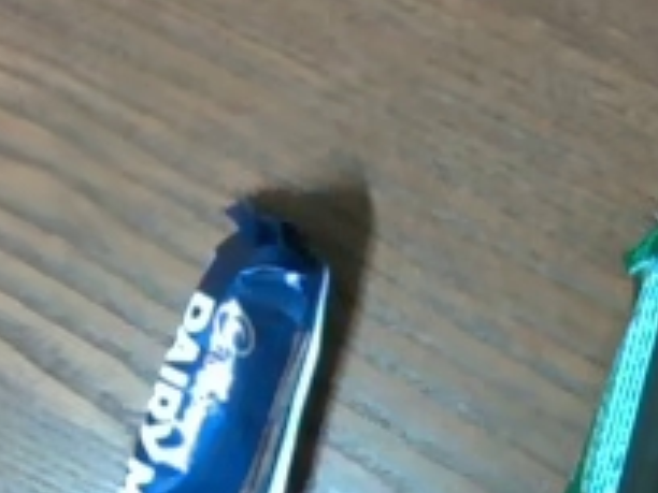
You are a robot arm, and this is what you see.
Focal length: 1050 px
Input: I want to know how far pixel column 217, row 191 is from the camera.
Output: Approx. 282 millimeters.
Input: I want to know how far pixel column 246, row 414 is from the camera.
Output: Approx. 253 millimeters.
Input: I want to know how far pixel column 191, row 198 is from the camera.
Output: Approx. 284 millimeters.
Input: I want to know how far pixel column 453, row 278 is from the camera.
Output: Approx. 267 millimeters.
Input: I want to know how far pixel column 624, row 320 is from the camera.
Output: Approx. 257 millimeters.
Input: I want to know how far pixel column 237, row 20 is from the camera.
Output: Approx. 284 millimeters.
